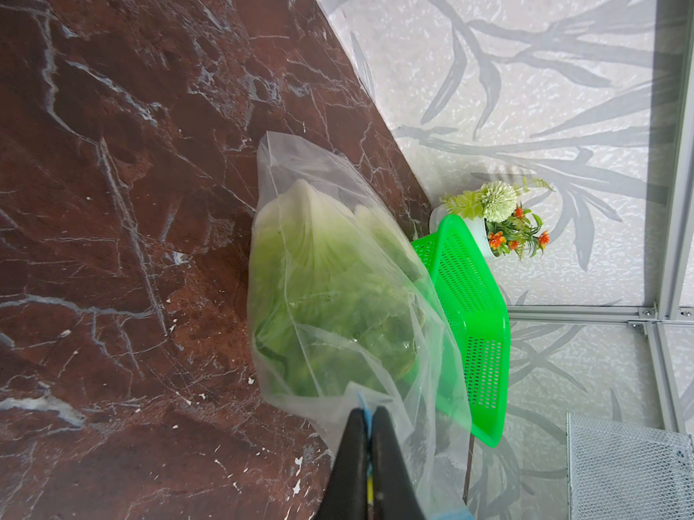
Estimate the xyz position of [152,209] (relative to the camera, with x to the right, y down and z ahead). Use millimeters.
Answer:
(-150, -37, 242)

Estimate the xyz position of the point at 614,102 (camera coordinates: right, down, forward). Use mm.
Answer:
(374, -207, 374)

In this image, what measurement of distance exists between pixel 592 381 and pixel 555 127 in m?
0.571

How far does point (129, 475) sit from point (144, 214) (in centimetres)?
17.5

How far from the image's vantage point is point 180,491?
0.789ft

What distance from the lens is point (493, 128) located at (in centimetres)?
46.7

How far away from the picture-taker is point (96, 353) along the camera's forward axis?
213mm

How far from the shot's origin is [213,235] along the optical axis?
27.4cm

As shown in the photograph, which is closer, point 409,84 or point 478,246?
point 409,84

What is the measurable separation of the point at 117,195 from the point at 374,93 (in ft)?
1.336

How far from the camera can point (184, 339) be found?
25.1cm

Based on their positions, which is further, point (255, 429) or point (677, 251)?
point (677, 251)

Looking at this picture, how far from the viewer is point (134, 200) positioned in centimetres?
23.4

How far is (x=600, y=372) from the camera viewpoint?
0.643 metres

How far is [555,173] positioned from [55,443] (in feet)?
2.185

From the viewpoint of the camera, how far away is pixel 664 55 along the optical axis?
0.320 m

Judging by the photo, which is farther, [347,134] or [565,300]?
[565,300]
